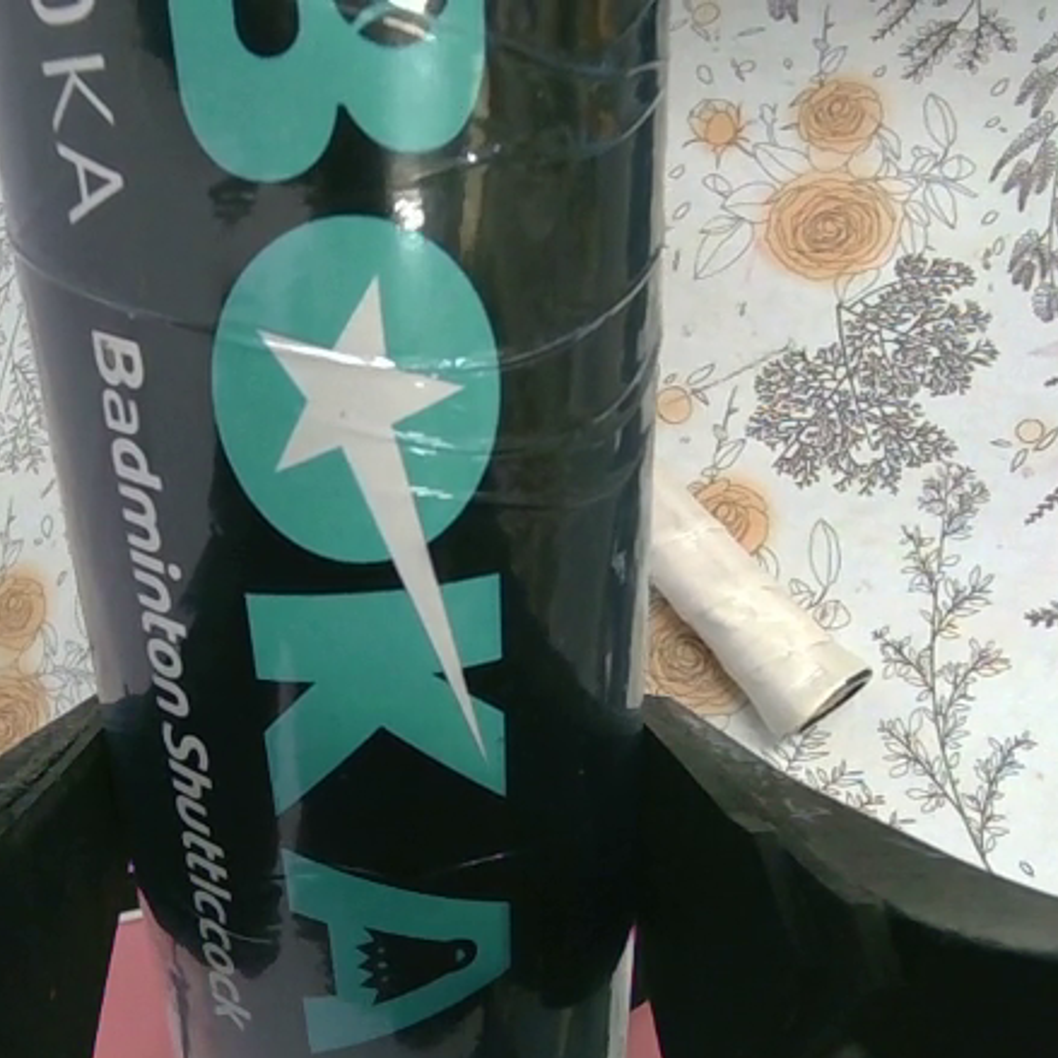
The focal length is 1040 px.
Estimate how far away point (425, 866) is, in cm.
10.3
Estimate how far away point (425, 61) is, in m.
0.074
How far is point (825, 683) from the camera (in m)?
0.270
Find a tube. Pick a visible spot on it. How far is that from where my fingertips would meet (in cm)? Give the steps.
Where the fingertips would meet: at (394, 720), depth ≈ 14.9 cm
Tube: at (331, 186), depth ≈ 7.6 cm
Ahead = object depth - fingertip depth = 7.6 - 14.9 = -7.3 cm
Right of the fingertips ≈ -0.4 cm
Down from the fingertips ≈ -4.8 cm
Distance = sqrt(ahead^2 + right^2 + down^2) = sqrt((-7.3)^2 + (-0.4)^2 + (-4.8)^2) = 8.7 cm
